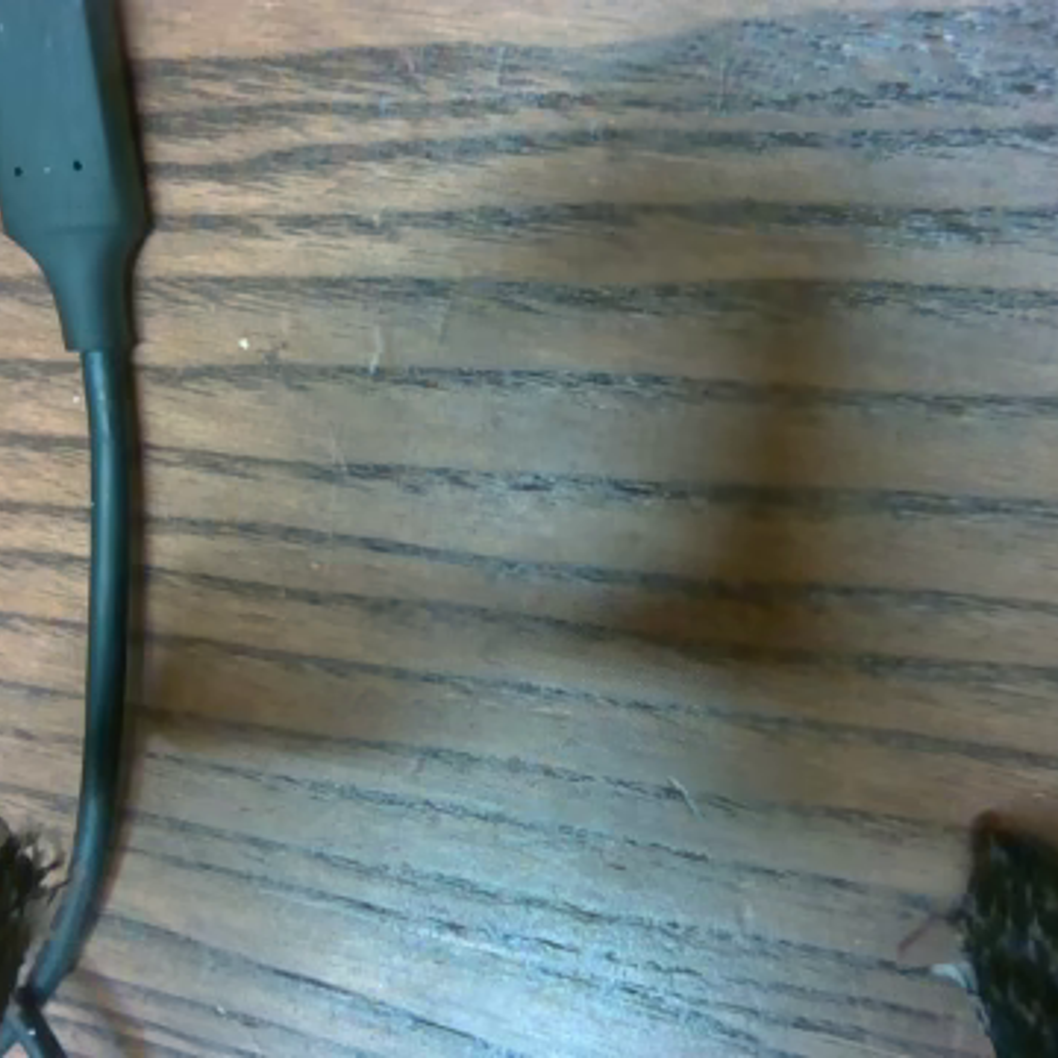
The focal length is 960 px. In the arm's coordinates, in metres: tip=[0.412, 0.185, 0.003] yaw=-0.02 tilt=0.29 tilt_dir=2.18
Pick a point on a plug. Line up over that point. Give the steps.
Plug: at (45, 127)
Spot straight below the gripper: (528, 820)
Offset right in the image ~ -0.046 m
Offset up in the image ~ 0.072 m
Image right, in the arm's axes = (cos(yaw), sin(yaw)) = (cos(-0.02), sin(-0.02)) = (1.000, -0.020)
Image up, in the arm's axes = (-sin(yaw), cos(yaw)) = (0.020, 1.000)
Move = offset right * image right + offset up * image up = -0.046 * (1.000, -0.020) + 0.072 * (0.020, 1.000) = (-0.045, 0.073) m
Target = tip + move = (0.412, 0.185) + (-0.045, 0.073) = (0.367, 0.258) m
Distance to move = sqrt((-0.045)**2 + 0.073**2) = 0.086 m
Lined up before the move (within 0.02 m)? 0.086 >= 0.02, so no
